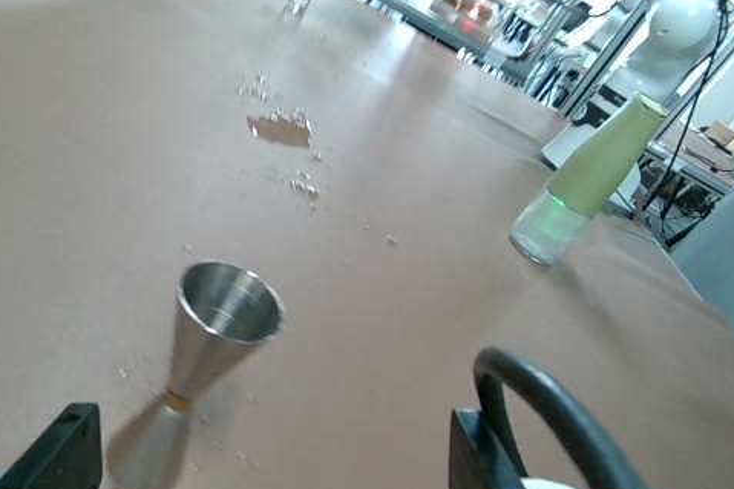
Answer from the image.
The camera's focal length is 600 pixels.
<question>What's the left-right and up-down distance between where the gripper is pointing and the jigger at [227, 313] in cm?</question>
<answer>2.9 to the left and 0.6 up</answer>
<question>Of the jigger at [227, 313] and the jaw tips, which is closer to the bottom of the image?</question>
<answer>the jaw tips</answer>
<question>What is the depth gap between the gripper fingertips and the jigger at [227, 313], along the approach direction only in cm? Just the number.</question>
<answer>11.0</answer>
